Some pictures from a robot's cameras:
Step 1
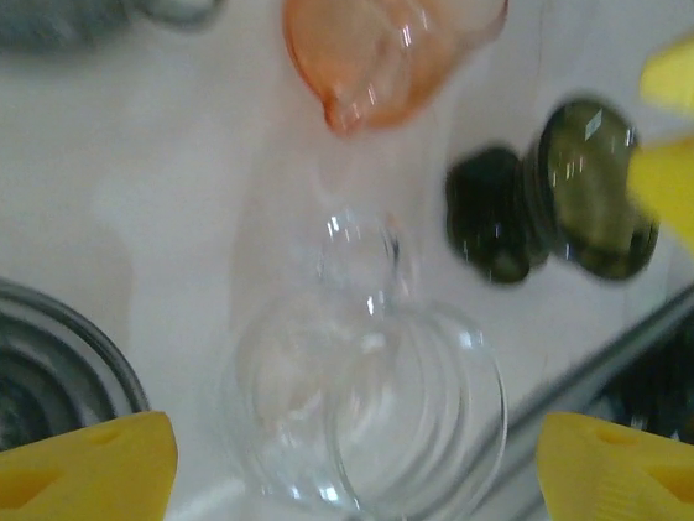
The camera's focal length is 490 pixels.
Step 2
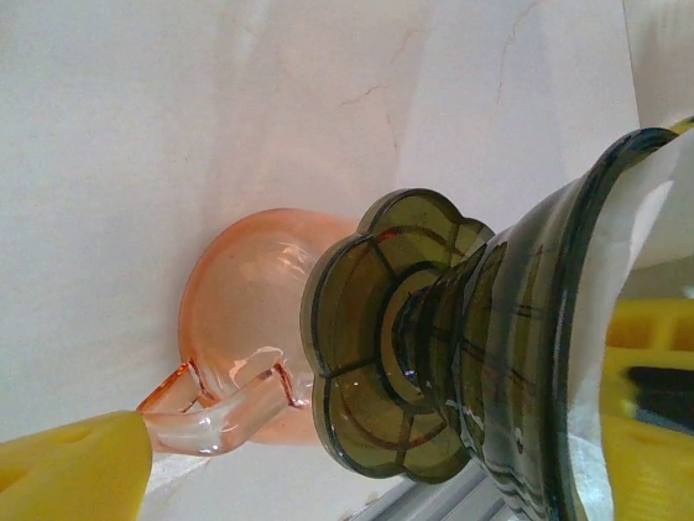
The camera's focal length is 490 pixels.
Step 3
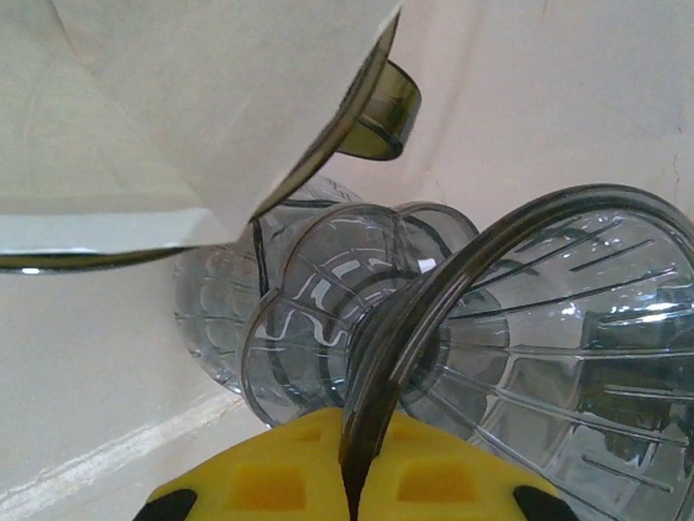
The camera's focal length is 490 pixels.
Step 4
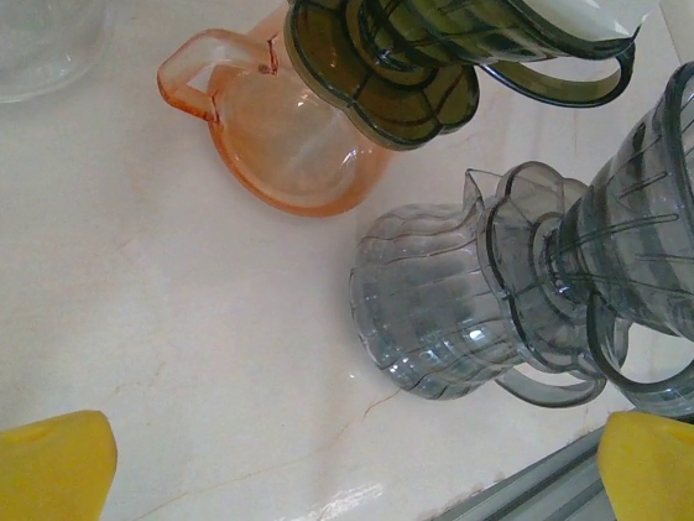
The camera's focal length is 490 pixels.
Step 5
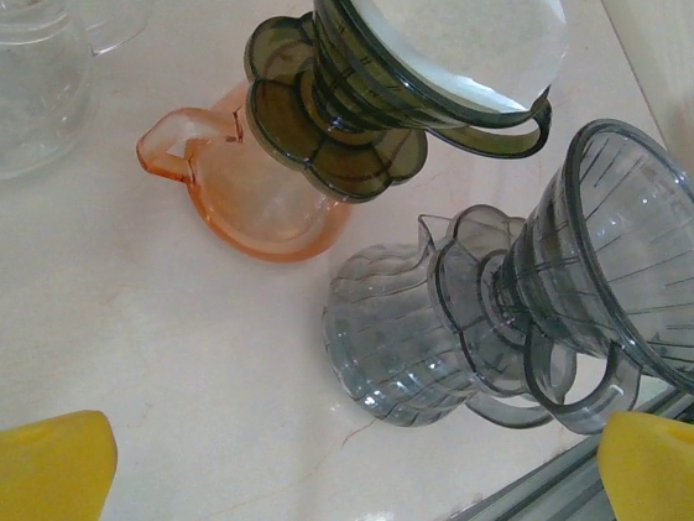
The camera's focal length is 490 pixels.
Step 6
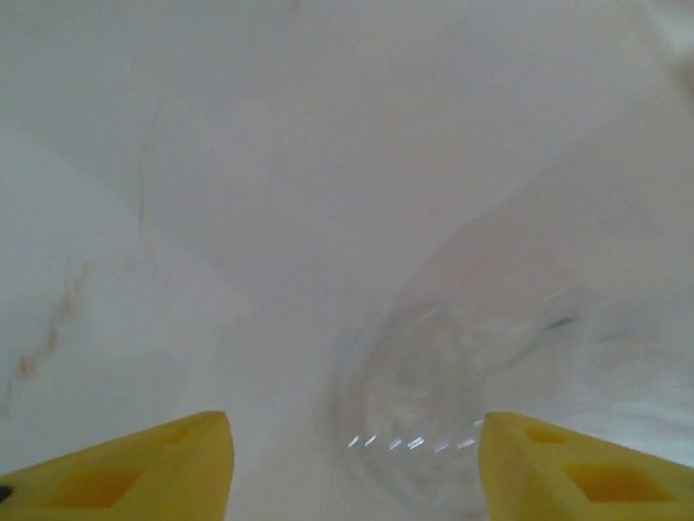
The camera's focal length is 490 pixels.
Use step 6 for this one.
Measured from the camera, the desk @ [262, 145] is 23.6 centimeters away.
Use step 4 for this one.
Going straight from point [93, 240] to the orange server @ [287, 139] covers 10.9 centimeters.
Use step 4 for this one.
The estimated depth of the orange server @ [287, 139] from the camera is 25.9 centimeters.
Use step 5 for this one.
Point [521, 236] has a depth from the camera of 19.4 centimeters.
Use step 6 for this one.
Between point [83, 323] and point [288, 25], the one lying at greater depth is point [288, 25].
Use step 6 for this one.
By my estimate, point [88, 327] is 18.7 centimeters from the camera.
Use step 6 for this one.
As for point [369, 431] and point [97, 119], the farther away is point [369, 431].
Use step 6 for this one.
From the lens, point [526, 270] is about 32.7 centimeters away.
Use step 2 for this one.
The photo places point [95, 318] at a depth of 18.1 centimeters.
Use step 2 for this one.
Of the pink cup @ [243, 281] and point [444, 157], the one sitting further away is point [444, 157].
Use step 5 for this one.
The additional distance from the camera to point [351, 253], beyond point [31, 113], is 7.8 centimeters.
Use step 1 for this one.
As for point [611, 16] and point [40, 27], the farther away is point [611, 16].
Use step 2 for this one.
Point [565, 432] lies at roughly 8.0 centimeters from the camera.
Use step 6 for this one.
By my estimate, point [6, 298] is 17.4 centimeters from the camera.
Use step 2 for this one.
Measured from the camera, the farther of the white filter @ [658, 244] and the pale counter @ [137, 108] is the pale counter.
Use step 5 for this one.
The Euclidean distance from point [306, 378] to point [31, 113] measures 19.4 centimeters.
